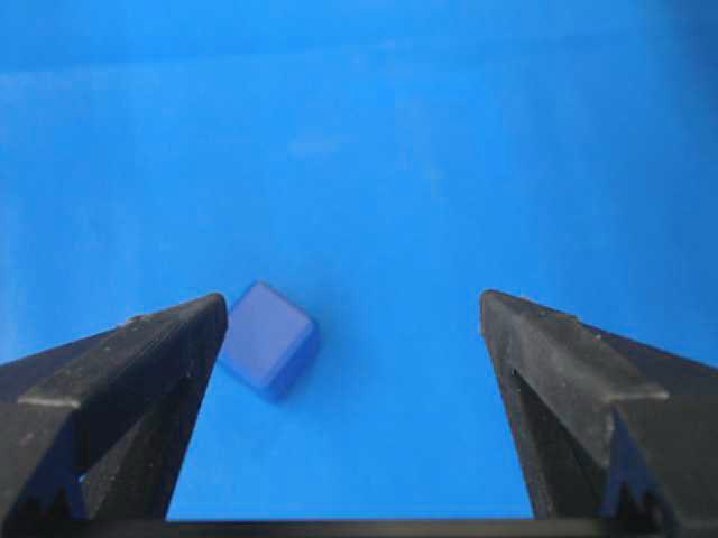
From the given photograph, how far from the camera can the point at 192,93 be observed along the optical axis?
1.390ft

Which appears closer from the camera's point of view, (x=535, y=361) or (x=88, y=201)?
(x=535, y=361)

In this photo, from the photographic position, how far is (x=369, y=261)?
391 mm

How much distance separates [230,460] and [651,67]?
330 mm

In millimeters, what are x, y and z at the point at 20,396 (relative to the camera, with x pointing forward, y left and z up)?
(90, 41, -15)

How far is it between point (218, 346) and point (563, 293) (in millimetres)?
274

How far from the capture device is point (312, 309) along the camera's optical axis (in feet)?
1.249

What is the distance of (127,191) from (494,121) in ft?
0.692

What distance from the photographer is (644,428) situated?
3.45 inches

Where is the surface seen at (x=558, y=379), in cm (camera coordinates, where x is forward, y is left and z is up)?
(10.9, -3.0, -1.5)

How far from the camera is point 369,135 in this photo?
41.7 cm

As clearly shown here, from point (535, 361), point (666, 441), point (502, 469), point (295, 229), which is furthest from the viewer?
point (295, 229)

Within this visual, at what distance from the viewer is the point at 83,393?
0.094 m

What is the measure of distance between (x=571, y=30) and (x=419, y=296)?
19.6 cm

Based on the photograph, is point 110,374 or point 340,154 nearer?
point 110,374

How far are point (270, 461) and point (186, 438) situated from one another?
226 mm

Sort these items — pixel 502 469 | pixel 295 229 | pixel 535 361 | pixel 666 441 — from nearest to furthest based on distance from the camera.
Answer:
pixel 666 441, pixel 535 361, pixel 502 469, pixel 295 229

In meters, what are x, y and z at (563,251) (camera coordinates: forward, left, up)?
(0.396, -0.113, 0.014)

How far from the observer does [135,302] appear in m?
0.381

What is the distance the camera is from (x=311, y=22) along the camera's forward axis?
1.449 feet

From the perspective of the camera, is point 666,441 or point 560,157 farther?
point 560,157

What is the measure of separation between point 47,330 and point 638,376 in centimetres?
33.9

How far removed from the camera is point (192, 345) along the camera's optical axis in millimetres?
134
